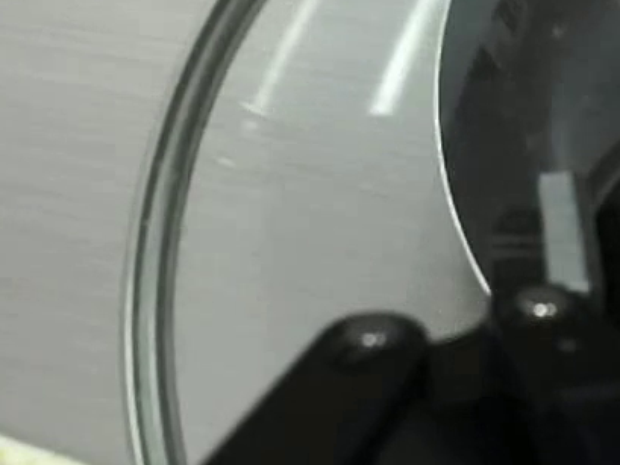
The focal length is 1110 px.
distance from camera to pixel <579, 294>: 12.7 cm
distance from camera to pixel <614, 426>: 9.7 cm
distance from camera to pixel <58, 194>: 56.6 cm
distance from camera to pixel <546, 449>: 10.6 cm
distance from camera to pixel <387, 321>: 12.2 cm
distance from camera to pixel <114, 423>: 55.2 cm
